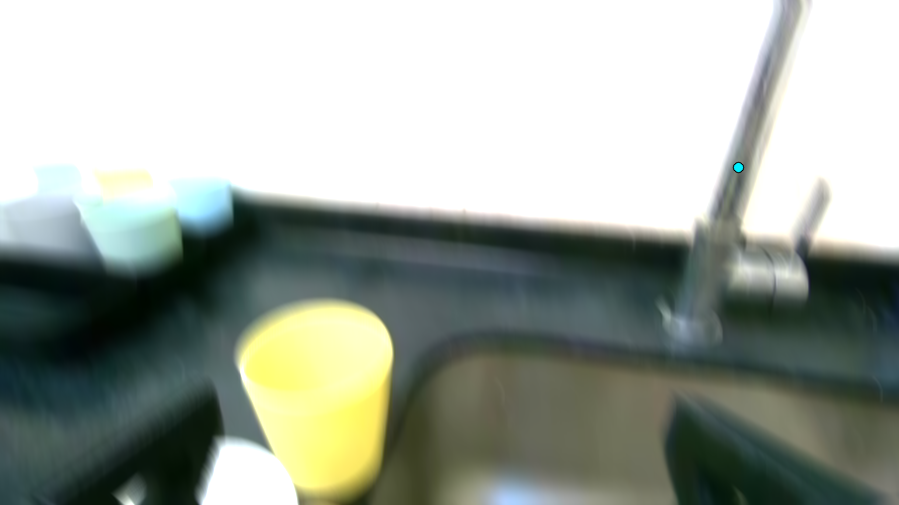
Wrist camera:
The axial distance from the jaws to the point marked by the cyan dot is 0.252 metres.
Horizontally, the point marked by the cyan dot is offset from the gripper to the right.
